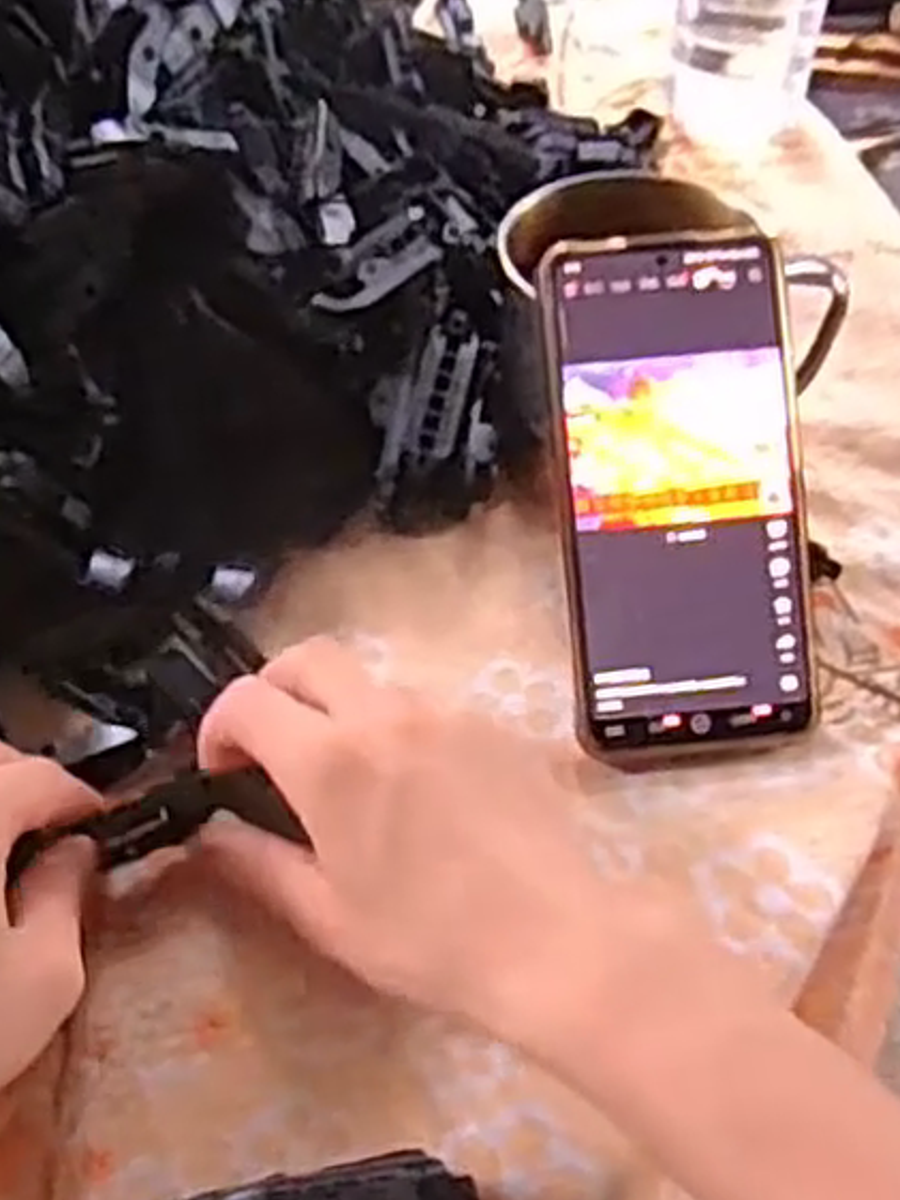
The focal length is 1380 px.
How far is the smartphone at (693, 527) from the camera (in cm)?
44.2
